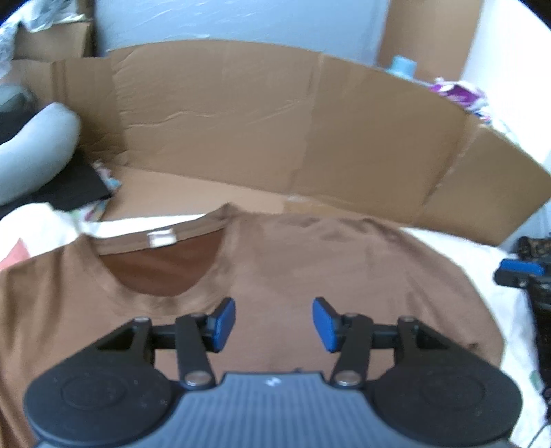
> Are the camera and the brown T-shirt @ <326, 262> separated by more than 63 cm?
Nope
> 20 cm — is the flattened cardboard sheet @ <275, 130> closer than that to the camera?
Nope
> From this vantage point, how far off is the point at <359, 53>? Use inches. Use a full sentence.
The camera sees the point at <359, 53> at a depth of 10.4 in.
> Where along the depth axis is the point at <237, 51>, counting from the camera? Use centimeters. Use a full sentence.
Along the camera's viewing axis, the point at <237, 51> is 23.7 cm out.
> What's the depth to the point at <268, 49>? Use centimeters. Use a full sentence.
In camera coordinates, the point at <268, 49> has a depth of 23.4 cm.
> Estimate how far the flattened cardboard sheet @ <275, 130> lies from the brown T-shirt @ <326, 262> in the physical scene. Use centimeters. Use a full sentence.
The distance from the brown T-shirt @ <326, 262> to the flattened cardboard sheet @ <275, 130> is 18.3 cm.
